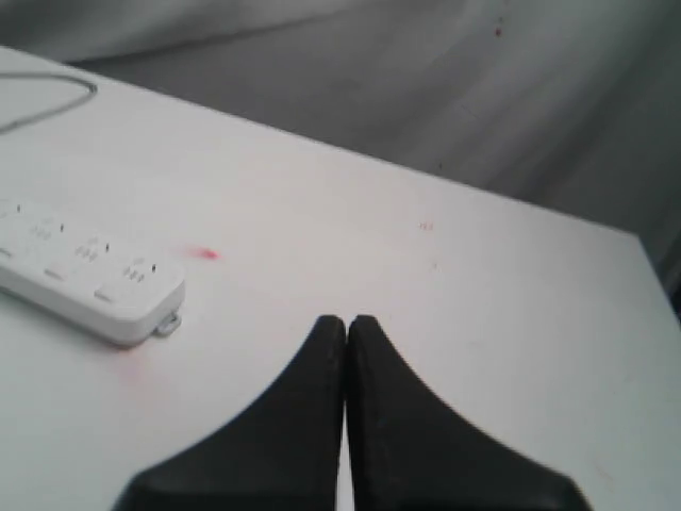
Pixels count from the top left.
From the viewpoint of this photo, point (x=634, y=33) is 87.2 centimetres away.
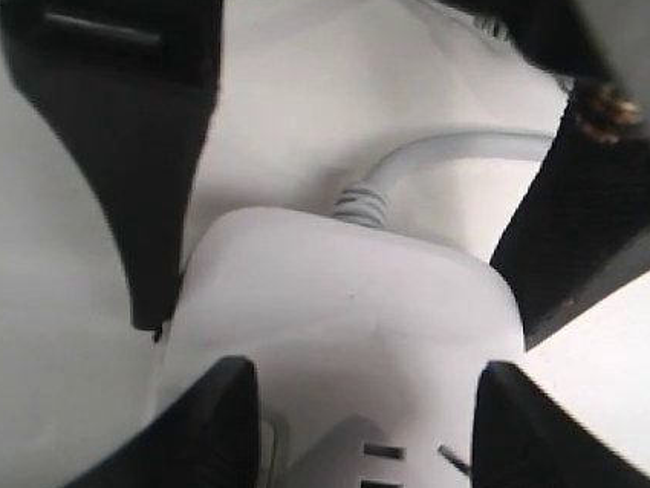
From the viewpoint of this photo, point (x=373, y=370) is 14.1 centimetres away.
